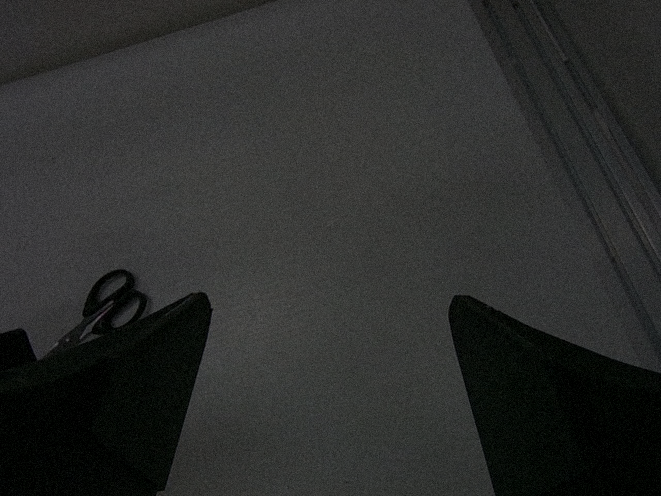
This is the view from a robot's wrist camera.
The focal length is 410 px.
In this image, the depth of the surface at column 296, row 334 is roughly 36.8 cm.
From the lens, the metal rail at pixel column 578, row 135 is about 40.7 cm away.
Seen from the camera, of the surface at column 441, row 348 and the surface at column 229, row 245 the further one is the surface at column 229, row 245.
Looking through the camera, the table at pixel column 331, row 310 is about 37.0 cm away.
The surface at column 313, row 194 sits 41.6 cm from the camera.
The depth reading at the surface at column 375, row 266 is 37.8 cm.
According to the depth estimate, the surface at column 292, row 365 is 35.8 cm from the camera.
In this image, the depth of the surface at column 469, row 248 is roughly 36.9 cm.
